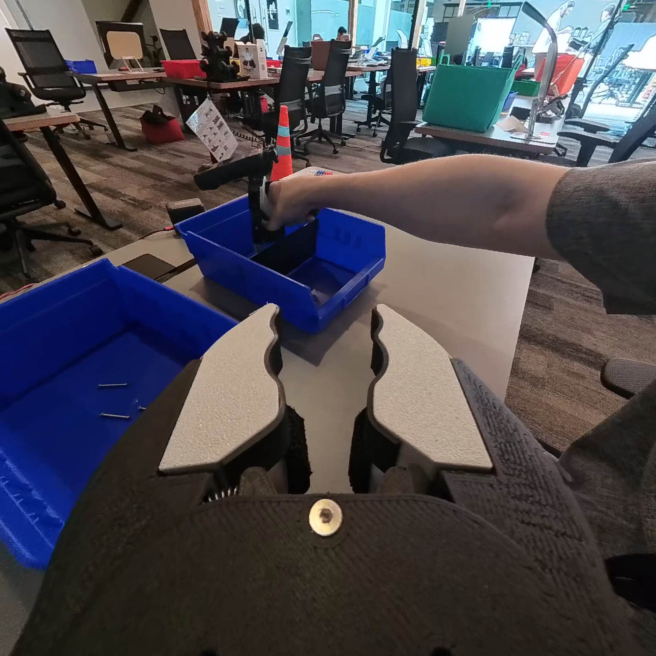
I want the one farther from the camera, the spot at pixel (x=96, y=309) or the spot at pixel (x=603, y=439).
[1] the spot at pixel (x=96, y=309)
[2] the spot at pixel (x=603, y=439)
Answer: 1
Check whether the spot at pixel (x=619, y=332) lies at a greater depth than the spot at pixel (x=310, y=112).
[1] Yes
[2] No
Answer: 2
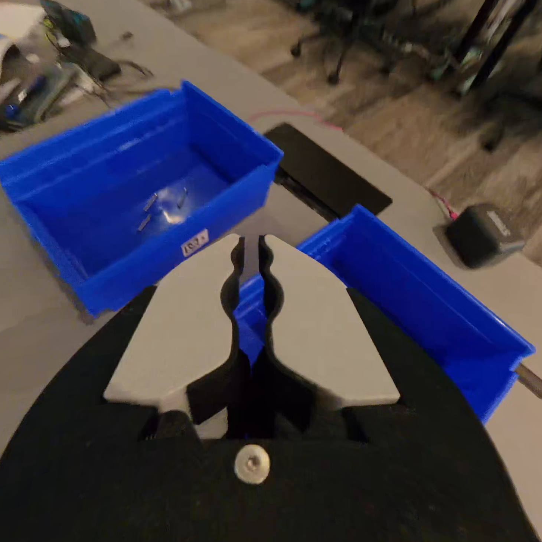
I want the one farther from the camera, the spot at pixel (x=148, y=350) or the spot at pixel (x=271, y=242).
[1] the spot at pixel (x=271, y=242)
[2] the spot at pixel (x=148, y=350)
Answer: 1
Check whether the spot at pixel (x=245, y=342) lies at a greater depth than the spot at pixel (x=394, y=365).
[1] No
[2] Yes
Answer: 2
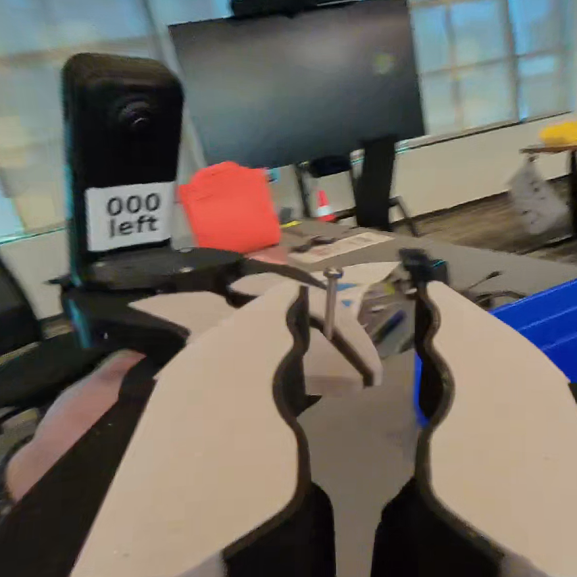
I want the one farther from the camera, the spot at pixel (x=74, y=11) or the spot at pixel (x=556, y=355).
[1] the spot at pixel (x=556, y=355)
[2] the spot at pixel (x=74, y=11)
Answer: 2
Check whether the spot at pixel (x=54, y=485) lies at a greater depth than the spot at pixel (x=225, y=212).
[1] Yes
[2] No
Answer: 2
